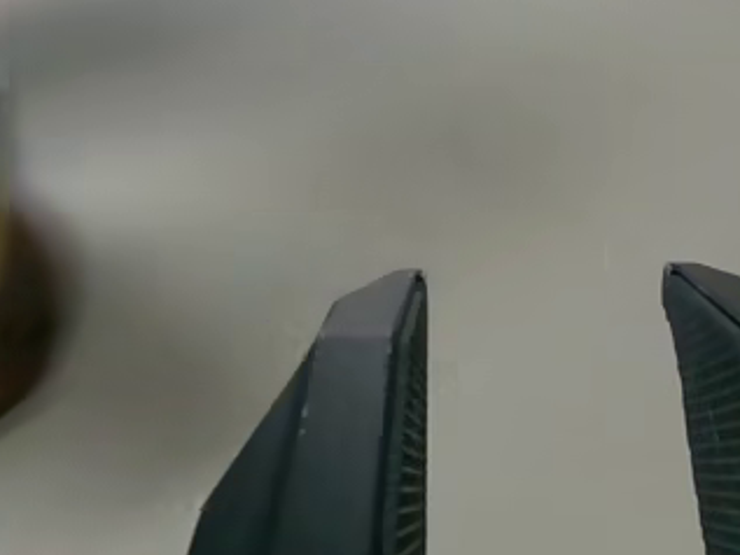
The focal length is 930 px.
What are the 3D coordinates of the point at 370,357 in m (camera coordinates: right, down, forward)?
(0.000, 0.007, 0.077)

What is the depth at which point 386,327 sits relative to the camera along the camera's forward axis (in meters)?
0.081

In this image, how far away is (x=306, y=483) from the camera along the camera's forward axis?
0.068 meters

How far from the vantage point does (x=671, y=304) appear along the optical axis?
9.8 cm

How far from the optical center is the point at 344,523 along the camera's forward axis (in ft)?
0.213

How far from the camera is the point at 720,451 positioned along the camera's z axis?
0.082 metres

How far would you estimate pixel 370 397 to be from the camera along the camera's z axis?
74mm

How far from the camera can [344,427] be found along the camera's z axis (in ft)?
0.234

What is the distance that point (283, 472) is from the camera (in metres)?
0.069

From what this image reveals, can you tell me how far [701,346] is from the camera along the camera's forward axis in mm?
87
